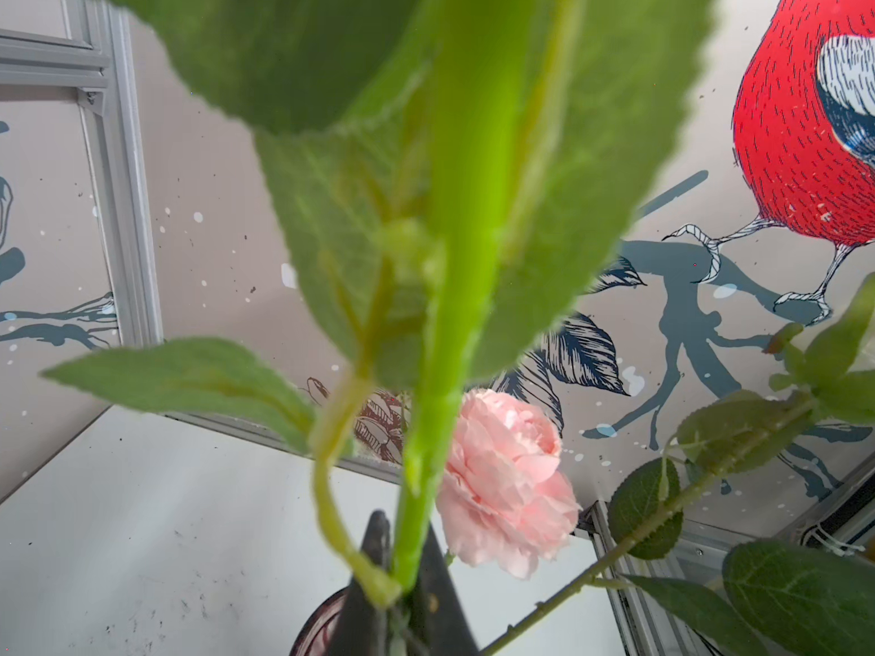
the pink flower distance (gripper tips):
8.3 cm
